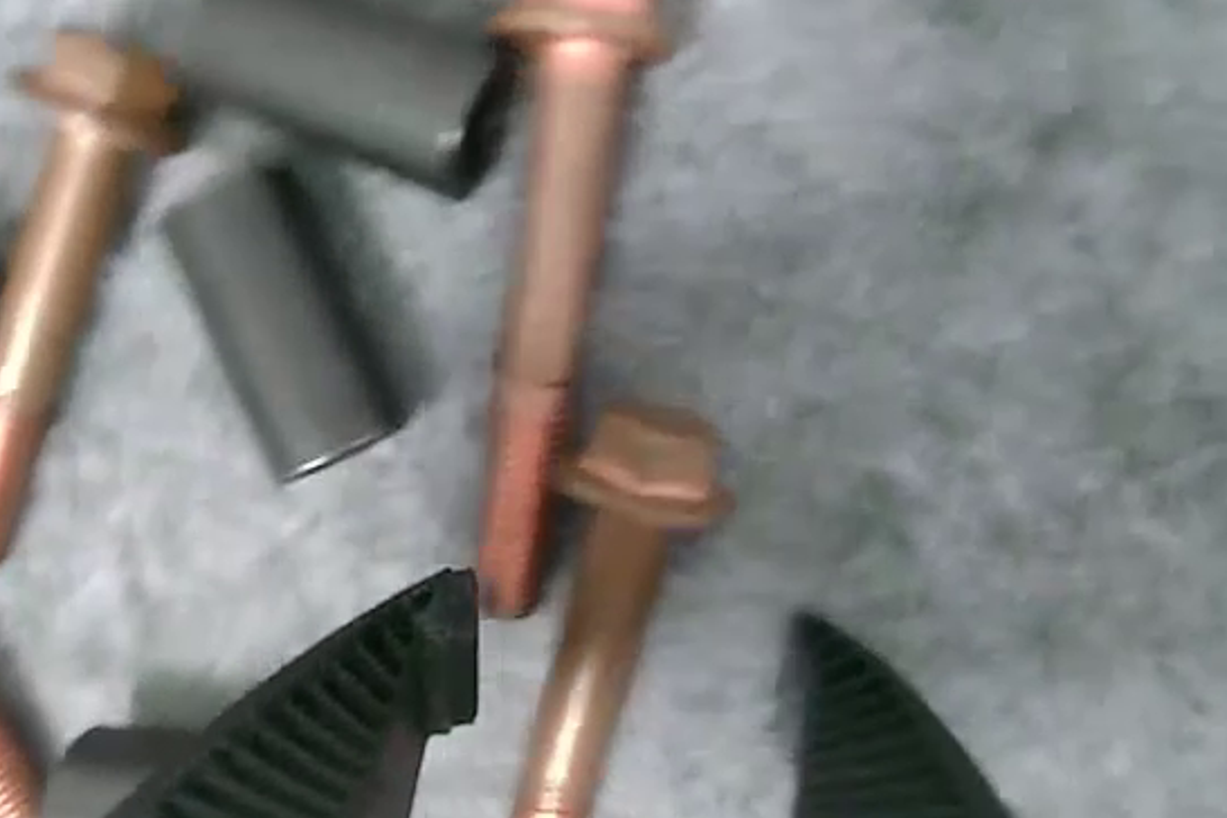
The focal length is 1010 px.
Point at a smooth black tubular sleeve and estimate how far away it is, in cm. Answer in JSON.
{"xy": [410, 95], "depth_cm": 10.7}
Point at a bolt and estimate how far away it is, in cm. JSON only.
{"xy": [646, 473], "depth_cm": 10.9}
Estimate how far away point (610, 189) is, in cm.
11.5
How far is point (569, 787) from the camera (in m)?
0.123
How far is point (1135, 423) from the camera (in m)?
0.112
